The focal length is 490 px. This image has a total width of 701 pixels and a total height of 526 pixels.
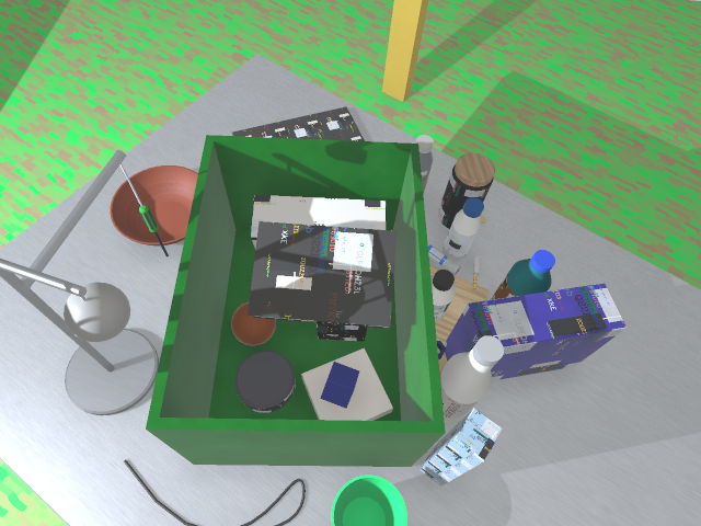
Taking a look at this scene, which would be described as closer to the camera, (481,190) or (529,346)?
(529,346)

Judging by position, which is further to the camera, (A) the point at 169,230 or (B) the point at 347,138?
(B) the point at 347,138

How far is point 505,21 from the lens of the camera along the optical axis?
2.487 m

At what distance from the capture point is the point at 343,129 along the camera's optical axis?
1.003 meters

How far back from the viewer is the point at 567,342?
65.6cm

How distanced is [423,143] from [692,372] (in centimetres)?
56.7

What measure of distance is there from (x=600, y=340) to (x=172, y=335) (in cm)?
55.4

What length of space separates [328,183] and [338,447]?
389mm

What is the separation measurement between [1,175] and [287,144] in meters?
1.658

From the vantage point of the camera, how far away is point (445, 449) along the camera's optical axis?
0.556 m

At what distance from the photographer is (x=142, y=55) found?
7.248 ft

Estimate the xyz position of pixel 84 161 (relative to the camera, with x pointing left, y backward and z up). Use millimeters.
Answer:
(1011, -1883, 386)

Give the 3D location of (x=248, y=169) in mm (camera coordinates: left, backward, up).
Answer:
(153, -739, 140)

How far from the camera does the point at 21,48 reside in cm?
218.8

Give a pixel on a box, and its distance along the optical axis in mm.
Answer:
(539, 329), 639 mm

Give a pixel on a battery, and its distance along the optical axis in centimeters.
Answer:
[443,260], 84.9 centimeters

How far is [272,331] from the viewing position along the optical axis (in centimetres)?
73.9

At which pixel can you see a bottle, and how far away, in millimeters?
(468,377), 584 millimeters

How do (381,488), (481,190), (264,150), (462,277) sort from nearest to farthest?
1. (381,488)
2. (264,150)
3. (481,190)
4. (462,277)

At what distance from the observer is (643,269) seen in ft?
2.897

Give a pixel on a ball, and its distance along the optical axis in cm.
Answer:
(98, 312), 44.7 cm
